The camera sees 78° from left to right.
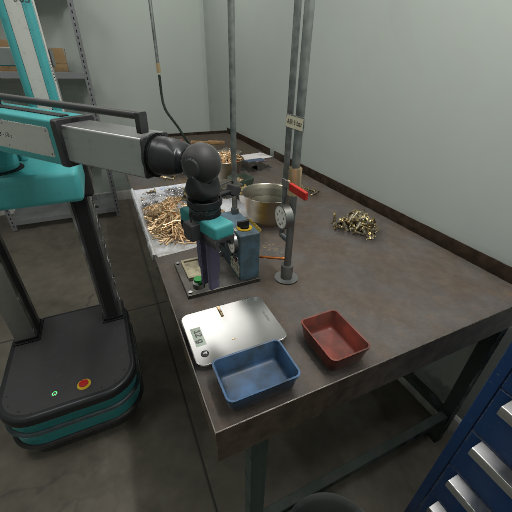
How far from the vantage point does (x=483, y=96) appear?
966 millimetres

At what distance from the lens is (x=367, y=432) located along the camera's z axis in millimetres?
1324

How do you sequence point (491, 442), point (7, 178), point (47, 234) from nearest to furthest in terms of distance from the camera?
point (491, 442), point (7, 178), point (47, 234)

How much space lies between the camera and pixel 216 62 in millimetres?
2921

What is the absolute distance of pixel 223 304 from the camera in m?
0.852

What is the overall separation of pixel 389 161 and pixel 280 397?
1125mm

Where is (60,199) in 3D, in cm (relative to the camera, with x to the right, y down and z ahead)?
(-56.2, -16.2, 89.9)

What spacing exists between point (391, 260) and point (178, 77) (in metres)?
3.014

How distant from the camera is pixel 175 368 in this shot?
158.1cm

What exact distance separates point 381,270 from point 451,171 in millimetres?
459

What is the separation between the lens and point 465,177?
1065 millimetres

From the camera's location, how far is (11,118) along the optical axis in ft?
2.198

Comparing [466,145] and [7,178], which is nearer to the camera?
[7,178]

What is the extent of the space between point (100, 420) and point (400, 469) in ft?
3.868

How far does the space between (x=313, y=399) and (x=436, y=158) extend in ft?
3.263

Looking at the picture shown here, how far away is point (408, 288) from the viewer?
3.046 ft

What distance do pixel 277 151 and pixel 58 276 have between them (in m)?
1.791

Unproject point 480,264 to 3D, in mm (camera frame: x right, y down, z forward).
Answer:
(738, 28, 1029)

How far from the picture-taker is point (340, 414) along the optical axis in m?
1.389

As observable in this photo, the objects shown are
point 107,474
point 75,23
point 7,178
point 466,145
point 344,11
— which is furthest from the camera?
point 75,23

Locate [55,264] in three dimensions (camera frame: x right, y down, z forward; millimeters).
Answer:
(-1510, 64, 2357)

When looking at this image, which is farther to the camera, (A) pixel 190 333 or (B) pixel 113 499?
(B) pixel 113 499

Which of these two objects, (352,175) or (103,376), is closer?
(103,376)
